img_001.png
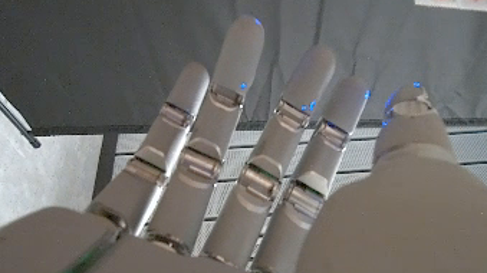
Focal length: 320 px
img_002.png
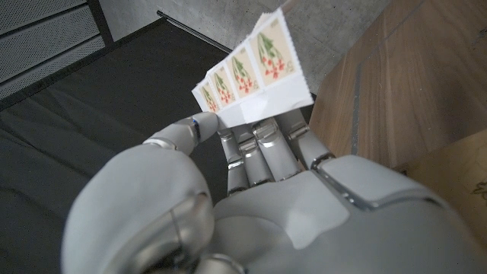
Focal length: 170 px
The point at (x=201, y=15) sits 0.933 meters from the camera.
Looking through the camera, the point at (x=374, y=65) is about 0.457 meters away.
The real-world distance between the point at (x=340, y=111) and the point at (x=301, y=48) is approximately 0.437 meters.
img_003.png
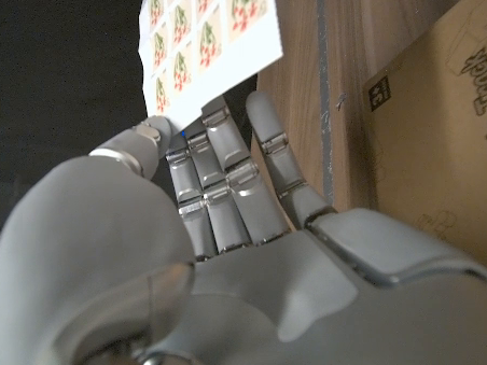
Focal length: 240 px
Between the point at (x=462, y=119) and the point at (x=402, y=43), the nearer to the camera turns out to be the point at (x=462, y=119).
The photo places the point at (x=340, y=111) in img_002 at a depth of 0.505 meters.
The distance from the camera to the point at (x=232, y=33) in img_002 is 0.922 meters.
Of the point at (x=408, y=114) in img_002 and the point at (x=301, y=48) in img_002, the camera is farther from the point at (x=301, y=48) in img_002.
